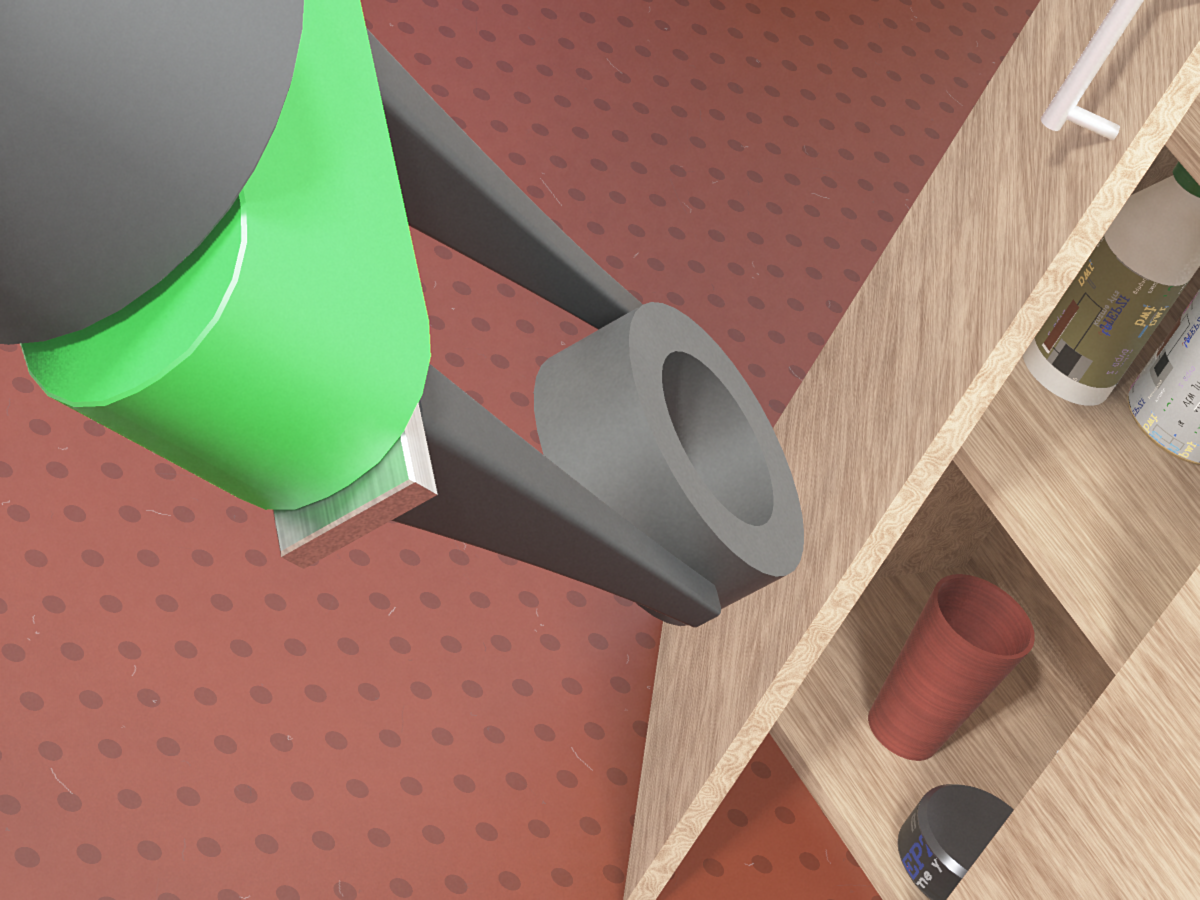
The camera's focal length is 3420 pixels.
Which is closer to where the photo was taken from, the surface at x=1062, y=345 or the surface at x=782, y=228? the surface at x=1062, y=345
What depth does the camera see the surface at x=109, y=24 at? approximately 0.41m
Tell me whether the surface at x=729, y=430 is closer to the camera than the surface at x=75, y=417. yes
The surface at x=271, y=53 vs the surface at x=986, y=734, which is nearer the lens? the surface at x=271, y=53
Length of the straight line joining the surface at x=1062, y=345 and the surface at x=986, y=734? approximately 0.29m
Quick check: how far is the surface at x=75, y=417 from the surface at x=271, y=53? approximately 1.66m
